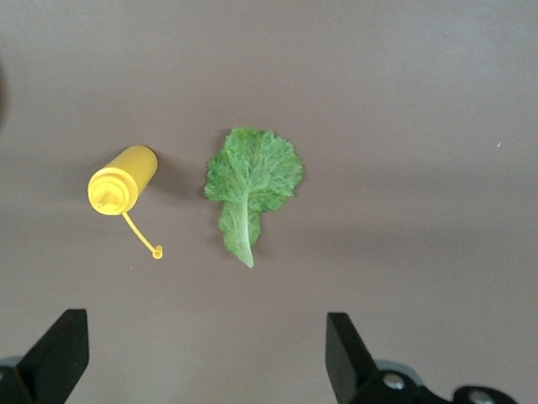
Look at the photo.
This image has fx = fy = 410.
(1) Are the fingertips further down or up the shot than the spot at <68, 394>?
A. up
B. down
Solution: A. up
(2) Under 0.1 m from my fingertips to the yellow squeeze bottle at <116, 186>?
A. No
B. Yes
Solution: A. No
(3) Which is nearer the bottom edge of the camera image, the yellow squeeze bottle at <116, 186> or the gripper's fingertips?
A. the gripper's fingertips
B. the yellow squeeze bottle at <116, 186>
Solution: A. the gripper's fingertips
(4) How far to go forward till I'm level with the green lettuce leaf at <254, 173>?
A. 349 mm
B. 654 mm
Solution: A. 349 mm
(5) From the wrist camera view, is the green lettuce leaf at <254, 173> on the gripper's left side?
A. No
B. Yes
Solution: A. No
